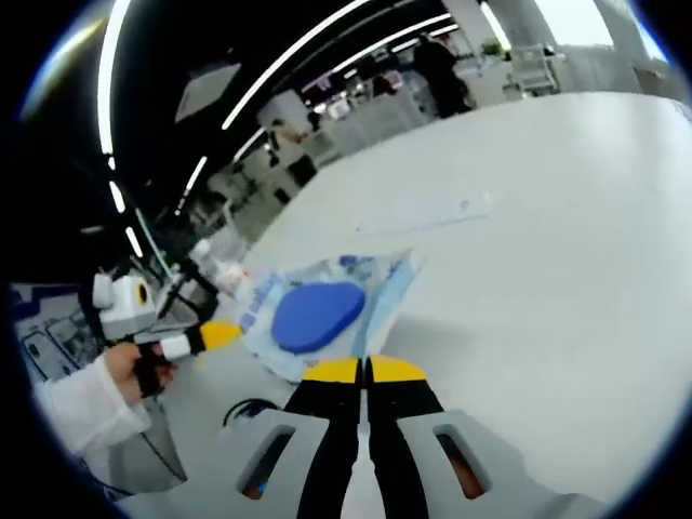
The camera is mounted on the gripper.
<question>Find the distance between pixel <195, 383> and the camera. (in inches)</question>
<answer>about 13.8 inches</answer>
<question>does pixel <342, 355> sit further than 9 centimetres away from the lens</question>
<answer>yes</answer>
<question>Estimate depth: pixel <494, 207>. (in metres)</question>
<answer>about 0.268 metres</answer>
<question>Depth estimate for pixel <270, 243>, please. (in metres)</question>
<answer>about 0.673 metres</answer>
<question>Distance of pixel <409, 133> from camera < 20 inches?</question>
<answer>no</answer>
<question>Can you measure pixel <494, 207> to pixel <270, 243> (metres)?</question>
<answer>about 0.610 metres</answer>
